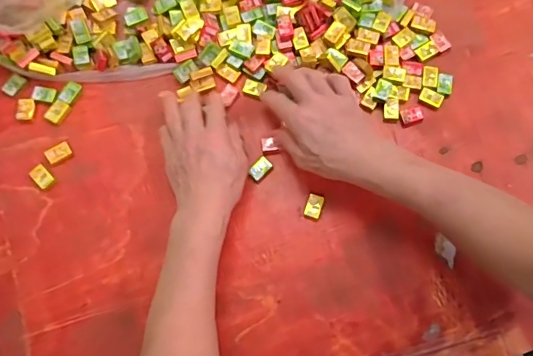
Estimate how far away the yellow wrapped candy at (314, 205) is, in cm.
46.5
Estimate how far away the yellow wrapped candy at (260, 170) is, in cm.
47.0
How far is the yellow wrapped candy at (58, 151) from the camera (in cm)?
47.1
